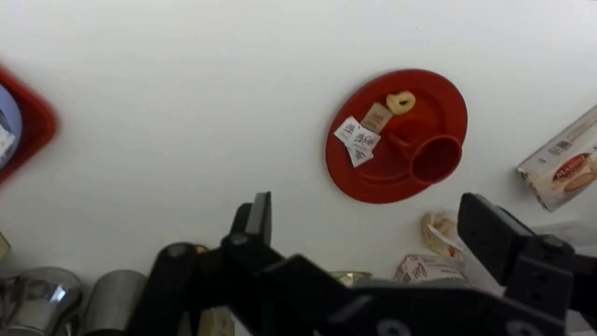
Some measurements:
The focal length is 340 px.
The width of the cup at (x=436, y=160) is 7.7 centimeters.
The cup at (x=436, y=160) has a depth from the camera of 60.3 centimeters.
